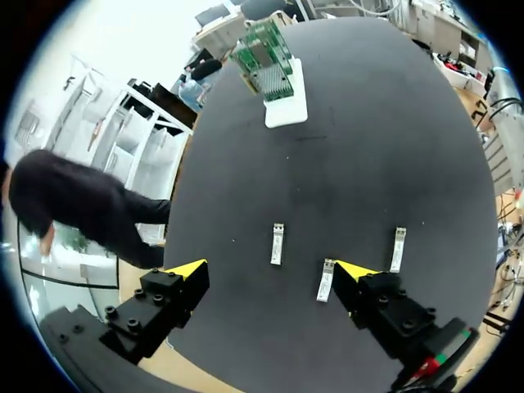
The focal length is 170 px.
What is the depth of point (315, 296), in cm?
19.6
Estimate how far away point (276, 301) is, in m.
0.21
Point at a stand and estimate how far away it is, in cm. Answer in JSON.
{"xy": [286, 111], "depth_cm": 29.3}
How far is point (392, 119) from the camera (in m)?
0.21
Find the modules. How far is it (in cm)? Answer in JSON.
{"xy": [277, 244], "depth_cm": 23.4}
